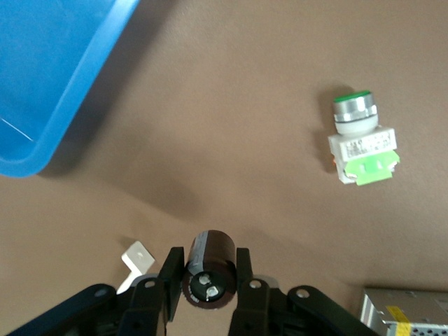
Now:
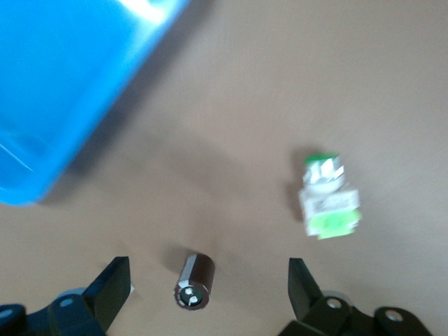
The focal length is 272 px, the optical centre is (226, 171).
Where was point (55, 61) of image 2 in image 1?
[43, 12]
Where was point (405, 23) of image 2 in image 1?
out of view
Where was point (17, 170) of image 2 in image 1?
[17, 142]
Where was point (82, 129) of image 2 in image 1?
[84, 83]
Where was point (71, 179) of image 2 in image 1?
[76, 148]
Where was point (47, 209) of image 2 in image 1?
[53, 184]
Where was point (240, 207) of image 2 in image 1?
[264, 162]
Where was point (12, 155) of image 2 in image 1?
[9, 126]
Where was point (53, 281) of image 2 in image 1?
[69, 261]
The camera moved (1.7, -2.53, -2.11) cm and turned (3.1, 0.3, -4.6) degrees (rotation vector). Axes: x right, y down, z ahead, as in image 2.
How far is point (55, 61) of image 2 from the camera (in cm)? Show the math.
Match in image 1: (43, 12)
Lens distortion: small
With the camera's turn undone = (43, 12) rotated by (-3.1, -0.3, 4.6) degrees = (59, 17)
Parallax in y = 17 - 61 = -44 px
Pixels from centre = 17 - 171 = -154 px
Depth = (focal length · move down - pixels from centre · move ahead) / parallax = (272 · (-2.53) - (-154) · (-2.11)) / (-44) = (-688.16 - 324.94) / (-44) = -1013.1 / (-44) = 23.0 cm
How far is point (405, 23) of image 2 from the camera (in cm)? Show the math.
Match in image 1: out of view, so can't triangulate
Estimated depth ≈ 20.1 cm
